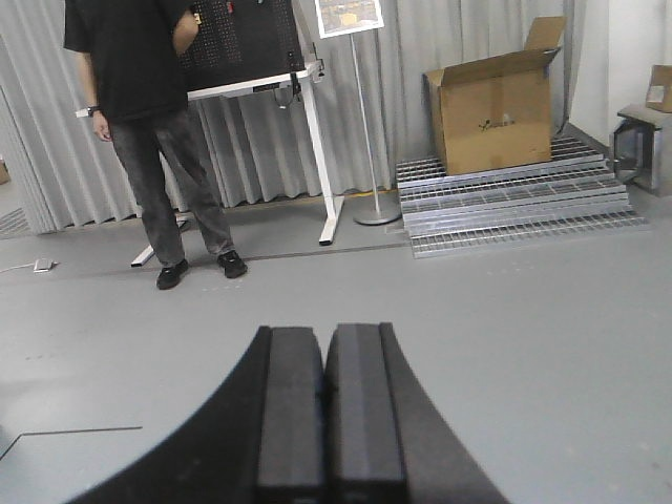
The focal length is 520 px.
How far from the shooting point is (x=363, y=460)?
0.261 feet

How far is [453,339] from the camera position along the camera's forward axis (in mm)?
1691

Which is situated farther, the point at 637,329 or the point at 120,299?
the point at 120,299

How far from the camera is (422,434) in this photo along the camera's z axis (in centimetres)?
8.4

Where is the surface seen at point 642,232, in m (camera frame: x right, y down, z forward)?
(1.304, 0.014, 2.145)

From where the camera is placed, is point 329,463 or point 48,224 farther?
point 48,224

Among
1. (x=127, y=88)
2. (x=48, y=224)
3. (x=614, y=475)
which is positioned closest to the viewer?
(x=614, y=475)

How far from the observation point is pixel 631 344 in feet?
4.987

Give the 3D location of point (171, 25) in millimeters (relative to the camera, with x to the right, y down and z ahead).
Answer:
(-591, -792, 2030)

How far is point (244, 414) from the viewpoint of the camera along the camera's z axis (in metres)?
0.088

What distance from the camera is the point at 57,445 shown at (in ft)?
5.094

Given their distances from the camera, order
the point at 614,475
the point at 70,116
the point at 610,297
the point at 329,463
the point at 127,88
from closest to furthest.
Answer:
the point at 329,463, the point at 614,475, the point at 610,297, the point at 127,88, the point at 70,116

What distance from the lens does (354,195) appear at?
322.2 centimetres

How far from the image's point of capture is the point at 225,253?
8.127 ft

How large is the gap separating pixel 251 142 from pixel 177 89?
1079 mm

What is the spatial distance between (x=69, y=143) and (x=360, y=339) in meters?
3.694

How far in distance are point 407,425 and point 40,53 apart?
12.165 feet

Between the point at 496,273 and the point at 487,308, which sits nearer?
the point at 487,308

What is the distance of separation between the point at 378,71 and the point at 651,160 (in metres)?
1.451

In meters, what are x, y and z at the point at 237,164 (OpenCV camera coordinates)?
(-0.540, -0.408, 3.255)

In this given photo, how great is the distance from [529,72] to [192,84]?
153.6 cm

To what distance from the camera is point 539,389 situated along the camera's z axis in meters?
1.422

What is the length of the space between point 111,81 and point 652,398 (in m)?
2.031
